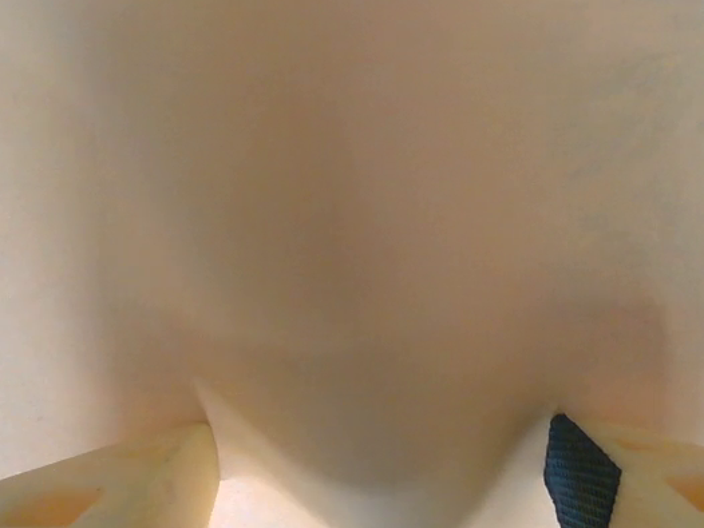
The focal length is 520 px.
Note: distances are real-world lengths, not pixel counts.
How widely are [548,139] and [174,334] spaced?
6.6 cm

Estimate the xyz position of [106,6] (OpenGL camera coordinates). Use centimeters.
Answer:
(-3.3, 3.5, -7.1)

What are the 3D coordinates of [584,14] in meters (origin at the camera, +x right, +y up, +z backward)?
(0.032, 0.034, -0.068)

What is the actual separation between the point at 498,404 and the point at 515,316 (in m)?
0.02

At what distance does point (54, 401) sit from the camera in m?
0.09

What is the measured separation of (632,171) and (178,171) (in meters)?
0.07

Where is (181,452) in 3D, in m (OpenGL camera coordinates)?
(-0.025, -0.028, -0.080)

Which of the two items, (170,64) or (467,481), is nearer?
(170,64)

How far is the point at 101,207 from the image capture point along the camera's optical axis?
8.0cm

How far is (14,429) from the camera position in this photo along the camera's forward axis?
0.313ft

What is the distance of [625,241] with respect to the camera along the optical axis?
7.9cm

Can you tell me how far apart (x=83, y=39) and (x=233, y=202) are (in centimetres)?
3.0

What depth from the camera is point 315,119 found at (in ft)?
0.24

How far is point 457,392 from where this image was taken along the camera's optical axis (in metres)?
0.09

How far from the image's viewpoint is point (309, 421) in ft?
0.30

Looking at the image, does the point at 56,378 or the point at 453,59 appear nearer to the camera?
the point at 453,59

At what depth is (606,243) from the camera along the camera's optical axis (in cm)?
7.9

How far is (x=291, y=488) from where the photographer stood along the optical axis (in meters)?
0.10

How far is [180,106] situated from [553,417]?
3.12 inches
